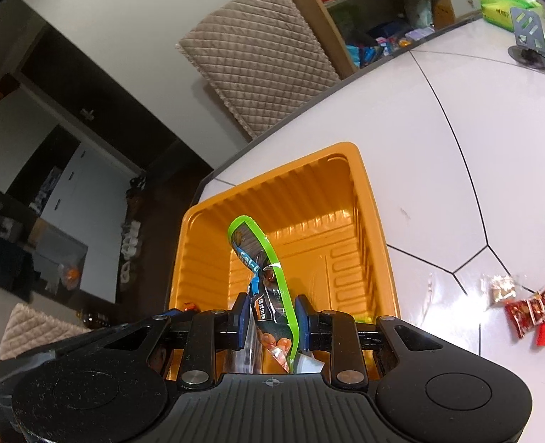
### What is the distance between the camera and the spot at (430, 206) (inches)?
I'd say 9.0 inches.

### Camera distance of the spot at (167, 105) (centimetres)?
Approximately 107.6 centimetres.

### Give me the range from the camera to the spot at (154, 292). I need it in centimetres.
162.4 centimetres or so.

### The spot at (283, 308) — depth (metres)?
The camera is 0.126 metres from the spot at (283, 308).

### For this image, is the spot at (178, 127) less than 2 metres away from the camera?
yes

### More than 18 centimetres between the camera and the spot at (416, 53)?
yes

